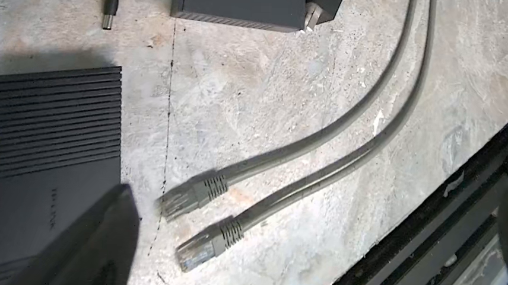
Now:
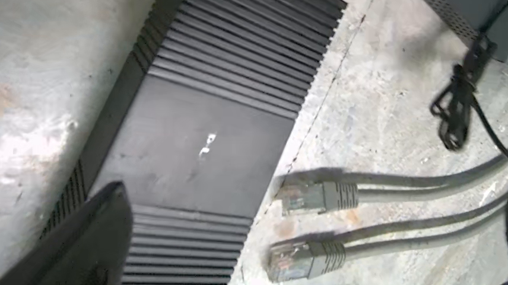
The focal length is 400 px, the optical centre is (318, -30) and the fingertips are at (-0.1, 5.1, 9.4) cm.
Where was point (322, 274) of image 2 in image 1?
[228, 247]
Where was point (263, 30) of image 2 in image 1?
[62, 115]
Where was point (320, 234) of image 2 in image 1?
[218, 222]
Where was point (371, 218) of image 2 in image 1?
[263, 191]
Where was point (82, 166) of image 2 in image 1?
out of view
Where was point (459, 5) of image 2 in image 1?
[241, 15]
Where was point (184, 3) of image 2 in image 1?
out of view
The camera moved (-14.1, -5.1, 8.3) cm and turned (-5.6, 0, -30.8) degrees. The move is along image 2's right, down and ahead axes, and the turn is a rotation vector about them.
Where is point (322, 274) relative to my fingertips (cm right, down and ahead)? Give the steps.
In image 1: (228, 247)
Lens distortion: small
Without the rotation = (228, 247) rotated by (5.6, 0, 30.8) degrees = (120, 116)
Parallax in x = 120 - 322 = -202 px
Pixels from centre = 120 - 318 = -198 px
Depth = (focal length * move right - pixels from centre * move ahead) / parallax = (400 * (-14.1) - (-198) * 8.3) / (-202) = (-5640 - (-1643.4)) / (-202) = -3996.6 / (-202) = 19.8 cm
Right of the camera ~ 0.2 cm
Down from the camera ~ 14.1 cm
Offset = (right, down, depth) - fingertips = (0.2, 14.1, 19.8) - (-0.1, 5.1, 9.4) = (0.3, 9.0, 10.4) cm
Would closing now pinch that exact spot? no
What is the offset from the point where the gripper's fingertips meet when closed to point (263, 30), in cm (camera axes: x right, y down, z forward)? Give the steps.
In image 1: (62, 115)
Lens distortion: small
Without the rotation = (62, 115) rotated by (5.6, 0, 30.8) degrees = (38, -74)
Parallax in x = 38 - 263 = -225 px
Pixels from centre = 38 - 318 = -280 px
Depth = (focal length * move right - pixels from centre * move ahead) / parallax = (400 * (-14.1) - (-280) * 8.3) / (-225) = (-5640 - (-2324)) / (-225) = -3316 / (-225) = 14.7 cm
Right of the camera = (x - centre x) * depth / focal length = (263 - 318) * 14.7 / 400 = -2.0 cm
Down from the camera = (y - centre y) * depth / focal length = (30 - (-30)) * 14.7 / 400 = 2.2 cm
Offset = (right, down, depth) - fingertips = (-2.0, 2.2, 14.7) - (-0.1, 5.1, 9.4) = (-1.9, -2.9, 5.3) cm
Would closing now pinch that exact spot? no
